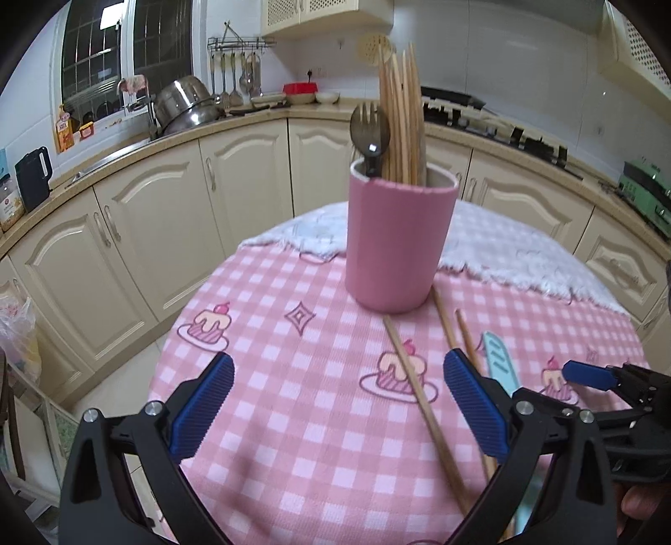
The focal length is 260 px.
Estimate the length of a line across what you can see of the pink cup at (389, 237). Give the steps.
Real size: about 7.2 cm
Edges: (347, 234), (444, 241)
Size in the image = sqrt((444 - 347)^2 + (241 - 234)^2) = 97 px
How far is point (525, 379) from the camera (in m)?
0.157
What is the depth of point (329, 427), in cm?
14.1
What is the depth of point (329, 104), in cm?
131.5
